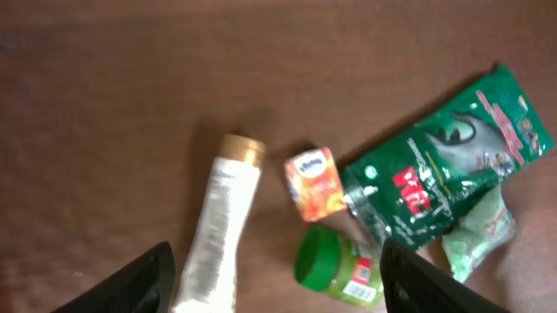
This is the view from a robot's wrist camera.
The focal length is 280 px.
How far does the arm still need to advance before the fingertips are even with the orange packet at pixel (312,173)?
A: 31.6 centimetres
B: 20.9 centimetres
B
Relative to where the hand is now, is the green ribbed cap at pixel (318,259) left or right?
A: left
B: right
B
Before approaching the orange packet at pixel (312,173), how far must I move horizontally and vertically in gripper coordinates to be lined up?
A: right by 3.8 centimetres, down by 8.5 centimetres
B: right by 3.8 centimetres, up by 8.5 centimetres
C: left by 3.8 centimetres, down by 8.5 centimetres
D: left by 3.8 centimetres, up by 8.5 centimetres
A
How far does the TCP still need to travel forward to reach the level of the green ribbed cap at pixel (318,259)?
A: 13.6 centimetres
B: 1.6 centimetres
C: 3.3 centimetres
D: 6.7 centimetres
A
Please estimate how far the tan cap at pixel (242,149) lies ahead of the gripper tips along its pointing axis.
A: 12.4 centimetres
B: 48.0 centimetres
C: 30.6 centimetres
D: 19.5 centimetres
D
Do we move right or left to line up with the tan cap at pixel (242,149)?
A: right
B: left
B
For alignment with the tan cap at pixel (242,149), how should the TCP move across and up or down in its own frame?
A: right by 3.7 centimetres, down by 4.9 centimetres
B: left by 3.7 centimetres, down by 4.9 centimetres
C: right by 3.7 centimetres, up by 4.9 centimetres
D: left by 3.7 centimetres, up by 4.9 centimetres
B
